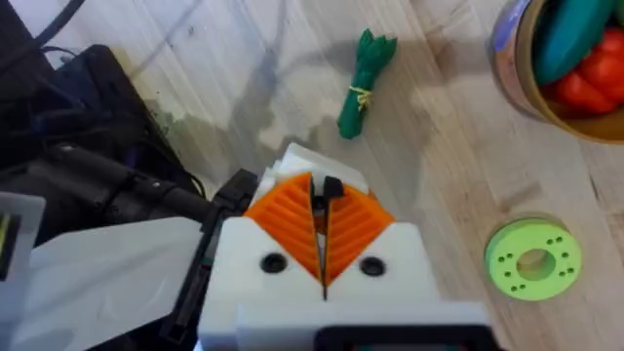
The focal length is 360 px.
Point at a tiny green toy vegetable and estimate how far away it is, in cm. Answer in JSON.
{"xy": [363, 82], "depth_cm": 33.2}
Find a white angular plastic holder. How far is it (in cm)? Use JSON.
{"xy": [312, 160], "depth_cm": 20.1}
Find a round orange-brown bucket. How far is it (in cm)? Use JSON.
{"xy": [529, 81], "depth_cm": 24.5}
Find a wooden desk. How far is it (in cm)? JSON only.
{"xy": [448, 175], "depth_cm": 36.9}
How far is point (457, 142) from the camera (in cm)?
35.8
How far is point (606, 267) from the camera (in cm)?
37.7
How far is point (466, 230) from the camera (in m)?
0.383
